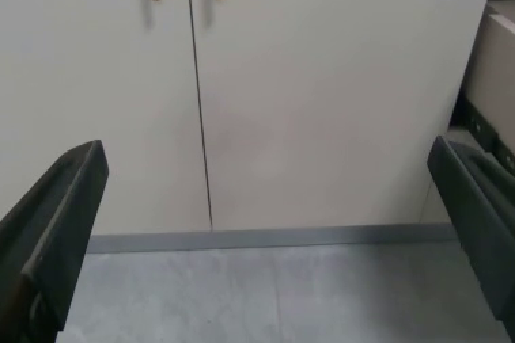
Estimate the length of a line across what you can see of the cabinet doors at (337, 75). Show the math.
Actual span ≈ 40.9 cm
Opposite edges: (199, 75), (461, 75)
Span in pixels = 461 − 199 = 262 px
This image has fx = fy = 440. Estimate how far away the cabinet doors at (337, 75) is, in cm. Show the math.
Distance = focal length × actual span / span in pixels = 440 × 40.9 / 262 = 68.7 cm
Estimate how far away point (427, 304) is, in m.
0.864
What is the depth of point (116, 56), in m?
0.637
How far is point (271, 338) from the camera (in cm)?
81.9
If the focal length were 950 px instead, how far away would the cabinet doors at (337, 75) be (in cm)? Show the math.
Distance = focal length × actual span / span in pixels = 950 × 40.9 / 262 = 148.3 cm
